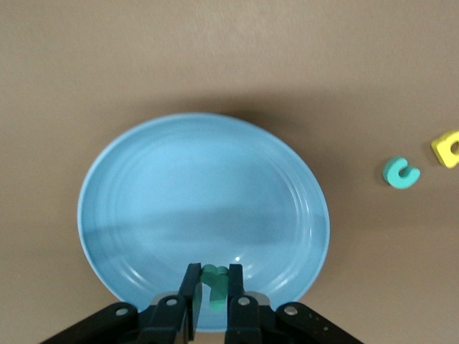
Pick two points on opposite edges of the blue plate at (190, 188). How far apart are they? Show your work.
Real span ≈ 18.8 cm
Opposite edges: (77, 212), (326, 209)
Span in the image = √((326 - 77)² + (212 - 209)²) = 249 px
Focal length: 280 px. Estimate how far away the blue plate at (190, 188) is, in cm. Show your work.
Distance from the camera = focal length · real span / span in the image = 280 · 18.8 / 249 = 21.1 cm
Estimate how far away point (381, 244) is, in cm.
24.8
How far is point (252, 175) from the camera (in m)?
0.220
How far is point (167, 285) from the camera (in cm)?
25.6
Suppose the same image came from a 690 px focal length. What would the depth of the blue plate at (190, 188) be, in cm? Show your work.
Distance from the camera = focal length · real span / span in the image = 690 · 18.8 / 249 = 52.1 cm
